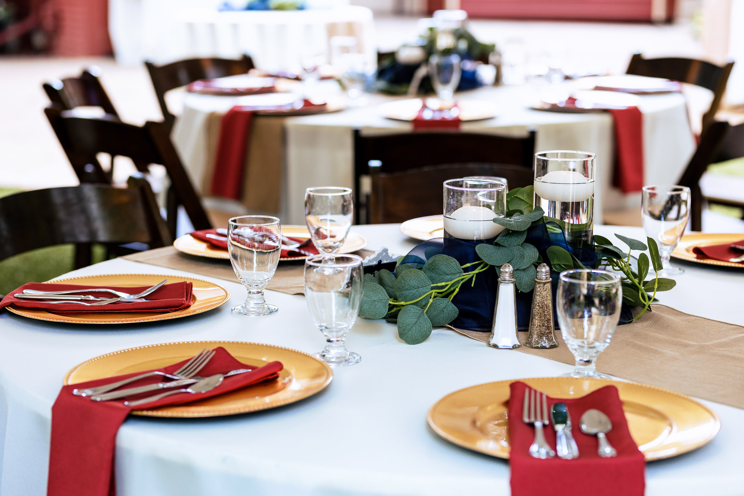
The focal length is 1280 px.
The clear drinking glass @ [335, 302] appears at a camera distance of 1.60 meters.
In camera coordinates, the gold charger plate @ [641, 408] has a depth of 1.49 meters.
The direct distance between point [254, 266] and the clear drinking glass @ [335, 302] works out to 0.26 meters.
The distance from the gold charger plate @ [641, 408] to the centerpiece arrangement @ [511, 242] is 0.37 meters.
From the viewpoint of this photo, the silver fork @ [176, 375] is 1.54 meters away.
